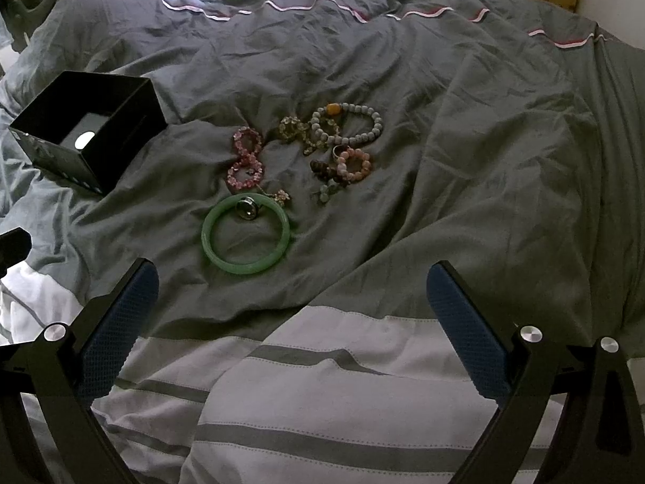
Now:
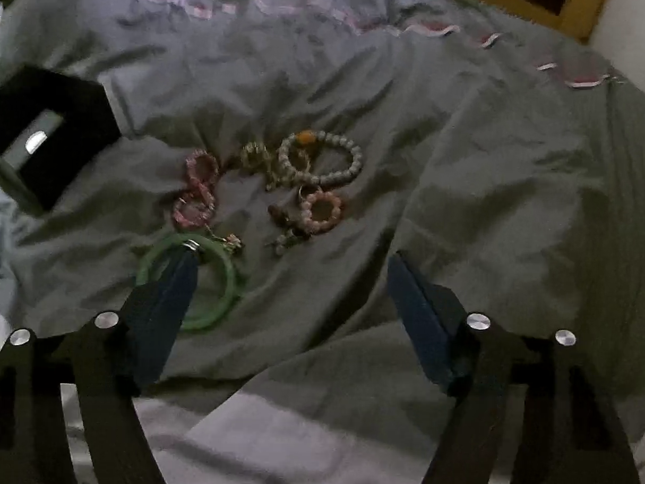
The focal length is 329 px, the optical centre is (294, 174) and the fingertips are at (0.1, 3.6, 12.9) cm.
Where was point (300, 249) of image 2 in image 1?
[341, 195]
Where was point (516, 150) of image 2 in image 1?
[511, 99]
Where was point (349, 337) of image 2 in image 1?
[396, 243]
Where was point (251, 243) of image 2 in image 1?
[298, 195]
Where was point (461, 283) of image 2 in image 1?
[479, 201]
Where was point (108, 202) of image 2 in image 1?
[166, 177]
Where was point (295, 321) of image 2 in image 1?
[345, 251]
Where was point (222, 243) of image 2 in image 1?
[273, 197]
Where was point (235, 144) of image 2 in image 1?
[274, 119]
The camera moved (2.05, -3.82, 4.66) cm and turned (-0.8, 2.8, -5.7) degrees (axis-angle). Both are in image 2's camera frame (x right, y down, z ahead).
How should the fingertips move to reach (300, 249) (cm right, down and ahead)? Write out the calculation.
In image 1: (341, 195)
Lens distortion: small
Without the rotation = (341, 195) rotated by (0.8, -2.8, 5.7) degrees = (323, 194)
Shift in y = 194 - 249 = -55 px
Pixels from centre = 194 - 174 = 20 px
Depth = (focal length * move down - pixels from centre * move ahead) / shift = (329 * (-3.82) - 20 * 4.66) / (-55) = (-1256.78 - 93.2) / (-55) = -1349.98 / (-55) = 24.5 cm
Right of the camera = (x - centre x) * depth / focal length = (300 - 294) * 24.5 / 329 = 0.4 cm
Down from the camera = (y - centre y) * depth / focal length = (249 - 174) * 24.5 / 329 = 5.6 cm
From the fingertips = (right, down, depth) - fingertips = (0.4, 5.6, 24.5) - (0.1, 3.6, 12.9) = (0.3, 2.0, 11.6) cm
Between the fingers? no
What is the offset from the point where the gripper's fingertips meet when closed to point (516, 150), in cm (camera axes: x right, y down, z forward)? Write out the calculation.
In image 1: (511, 99)
Lens distortion: too large to triangulate
Estimated depth ≈ 23.8 cm
Right of the camera ≈ 19.3 cm
Down from the camera ≈ -2.1 cm
From the fingertips = (right, down, depth) - fingertips = (19.3, -2.1, 23.8) - (0.1, 3.6, 12.9) = (19.2, -5.7, 10.9) cm
Between the fingers? no
